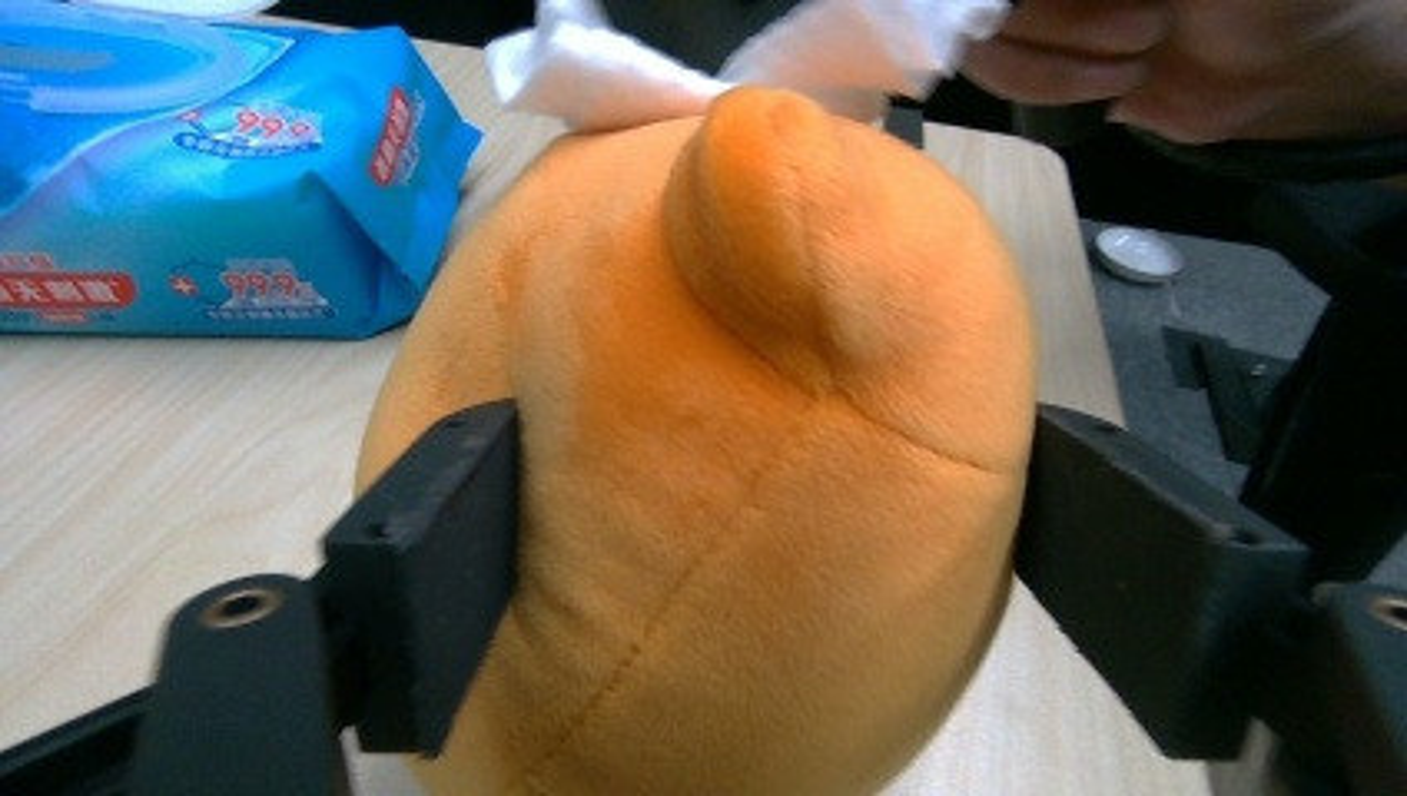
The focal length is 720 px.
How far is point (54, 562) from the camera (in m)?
0.179
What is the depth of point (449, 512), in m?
0.066
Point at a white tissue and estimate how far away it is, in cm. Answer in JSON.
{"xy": [851, 51], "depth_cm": 10.7}
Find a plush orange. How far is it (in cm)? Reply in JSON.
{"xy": [731, 293], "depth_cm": 7.1}
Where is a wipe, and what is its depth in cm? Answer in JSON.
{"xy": [230, 157], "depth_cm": 20.6}
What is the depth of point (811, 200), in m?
0.068
